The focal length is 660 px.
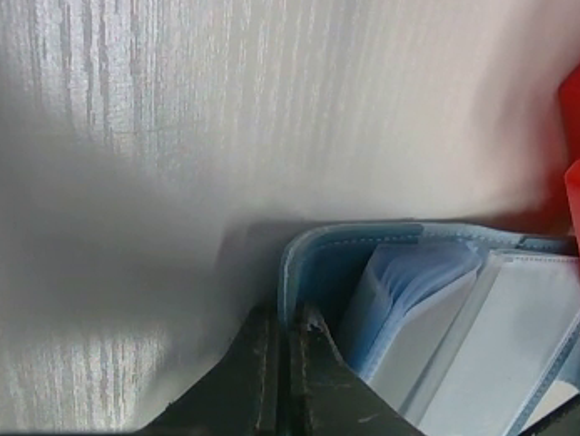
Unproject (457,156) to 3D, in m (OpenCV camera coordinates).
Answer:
(0.042, -0.015, 0.164)

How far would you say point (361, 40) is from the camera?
0.123m

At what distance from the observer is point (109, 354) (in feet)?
0.406

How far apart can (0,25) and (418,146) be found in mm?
96

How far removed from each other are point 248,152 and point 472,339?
0.349ft

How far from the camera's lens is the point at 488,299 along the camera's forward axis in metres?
0.187

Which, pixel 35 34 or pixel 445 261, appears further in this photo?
pixel 445 261

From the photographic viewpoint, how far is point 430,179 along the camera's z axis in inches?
6.39

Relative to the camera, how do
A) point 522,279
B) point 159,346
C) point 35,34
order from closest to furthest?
point 35,34 → point 159,346 → point 522,279

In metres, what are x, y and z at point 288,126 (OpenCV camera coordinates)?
(0.000, -0.017, 0.122)

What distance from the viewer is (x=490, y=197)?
18.6cm

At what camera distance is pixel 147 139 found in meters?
0.105

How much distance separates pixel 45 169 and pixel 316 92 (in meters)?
0.052

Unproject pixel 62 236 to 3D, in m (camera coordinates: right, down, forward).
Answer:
(-0.036, 0.003, 0.104)

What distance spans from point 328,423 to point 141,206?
0.051 metres

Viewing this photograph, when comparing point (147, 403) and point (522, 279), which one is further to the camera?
point (522, 279)

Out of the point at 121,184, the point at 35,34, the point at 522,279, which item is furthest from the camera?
the point at 522,279

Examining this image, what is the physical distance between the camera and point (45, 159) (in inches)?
3.75

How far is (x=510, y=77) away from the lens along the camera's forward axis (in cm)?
16.1

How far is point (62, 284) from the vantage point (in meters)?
0.109

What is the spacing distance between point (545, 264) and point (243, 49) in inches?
5.07
